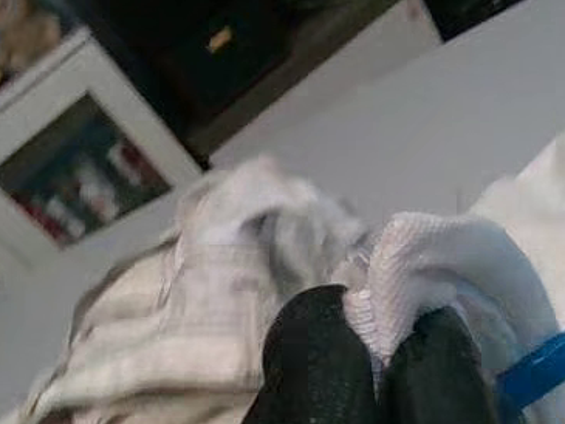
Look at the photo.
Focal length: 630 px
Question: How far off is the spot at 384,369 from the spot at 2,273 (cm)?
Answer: Approximately 135.1 cm

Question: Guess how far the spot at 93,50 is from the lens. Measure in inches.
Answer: Approximately 49.0 in

